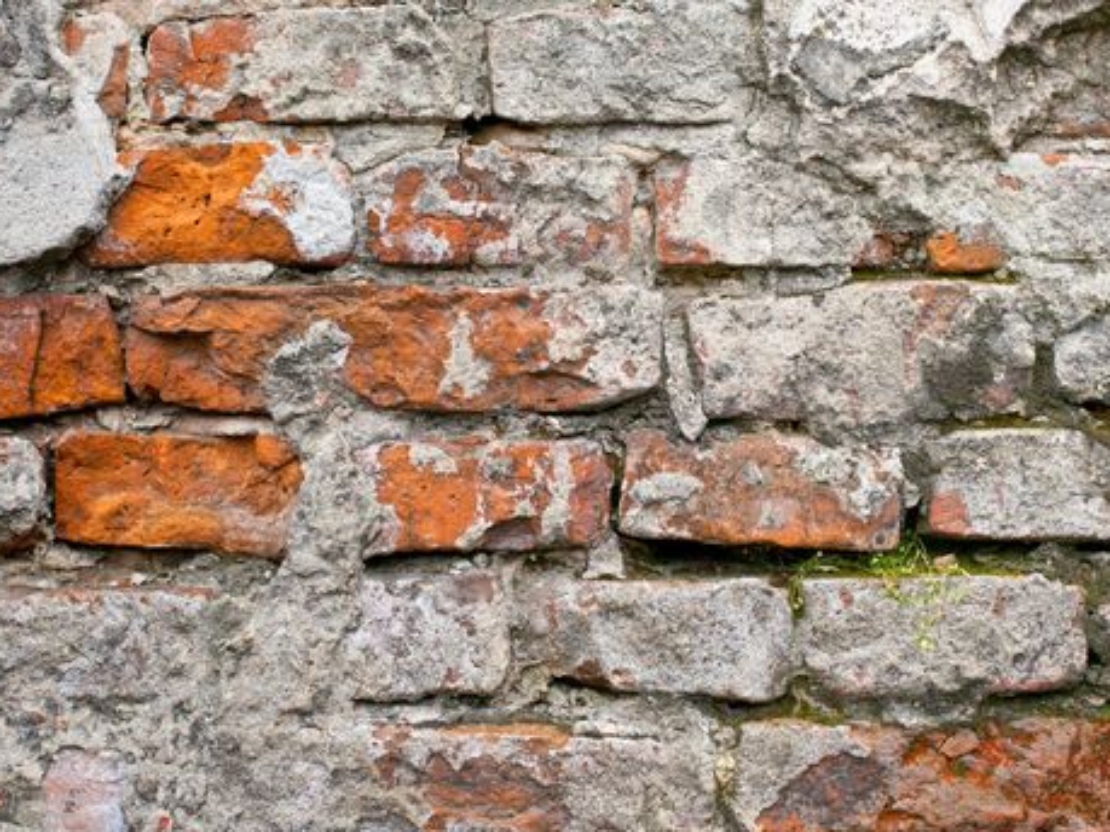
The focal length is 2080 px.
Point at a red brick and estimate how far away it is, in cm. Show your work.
Location: (402, 344)
Opposite edges: (126, 344), (654, 349)
Size in the image = √((654 − 126)² + (349 − 344)²) = 528 px
Physical size ≈ 25.0 cm
Distance from the camera = focal length × physical size ÷ size in the image = 2080 × 25.0 ÷ 528 = 98.5 cm
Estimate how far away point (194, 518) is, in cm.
99.6
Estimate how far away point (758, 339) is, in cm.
98.8
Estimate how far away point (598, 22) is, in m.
0.99
